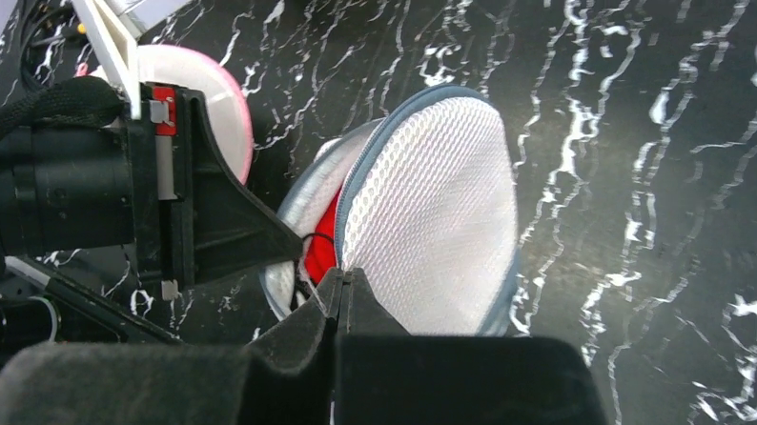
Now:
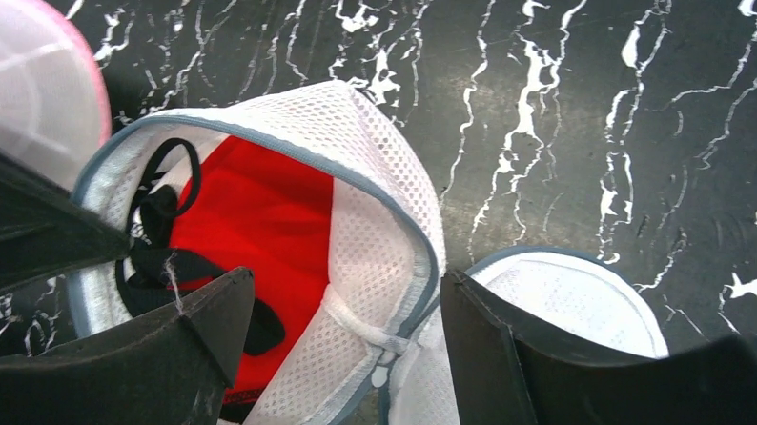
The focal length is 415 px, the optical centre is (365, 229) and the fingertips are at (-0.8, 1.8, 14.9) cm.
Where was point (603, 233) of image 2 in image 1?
[627, 255]
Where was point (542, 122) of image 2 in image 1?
[581, 164]
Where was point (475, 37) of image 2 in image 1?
[529, 95]
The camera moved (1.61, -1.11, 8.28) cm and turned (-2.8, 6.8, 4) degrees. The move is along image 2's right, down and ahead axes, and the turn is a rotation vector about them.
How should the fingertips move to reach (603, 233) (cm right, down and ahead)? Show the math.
Match in image 1: (627, 255)
Lens distortion: small
Without the rotation = (627, 255) rotated by (2.8, -6.8, -4) degrees = (563, 218)
Parallax in x = 563 - 603 = -40 px
Pixels from centre = 563 - 365 = 198 px
Depth = (focal length * move right - pixels from centre * move ahead) / parallax = (415 * 1.61 - 198 * 8.28) / (-40) = (668.15 - 1639.44) / (-40) = -971.29 / (-40) = 24.3 cm
Right of the camera = (x - centre x) * depth / focal length = (603 - 365) * 24.3 / 415 = 13.9 cm
Down from the camera = (y - centre y) * depth / focal length = (233 - 229) * 24.3 / 415 = 0.2 cm
From the fingertips = (right, down, depth) - fingertips = (13.9, 0.2, 24.3) - (-0.8, 1.8, 14.9) = (14.7, -1.6, 9.4) cm
Between the fingers? no
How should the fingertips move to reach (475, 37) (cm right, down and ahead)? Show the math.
Match in image 1: (529, 95)
Lens distortion: small
Without the rotation = (529, 95) rotated by (2.8, -6.8, -4) degrees = (467, 68)
Parallax in y = 68 - 37 = 31 px
Pixels from centre = 68 - 229 = -161 px
Depth = (focal length * move down - pixels from centre * move ahead) / parallax = (415 * (-1.11) - (-161) * 8.28) / 31 = (-460.65 - (-1333.08)) / 31 = 872.43 / 31 = 28.1 cm
Right of the camera = (x - centre x) * depth / focal length = (475 - 365) * 28.1 / 415 = 7.4 cm
Down from the camera = (y - centre y) * depth / focal length = (37 - 229) * 28.1 / 415 = -13.0 cm
From the fingertips = (right, down, depth) - fingertips = (7.4, -13.0, 28.1) - (-0.8, 1.8, 14.9) = (8.2, -14.8, 13.2) cm
Between the fingers? no
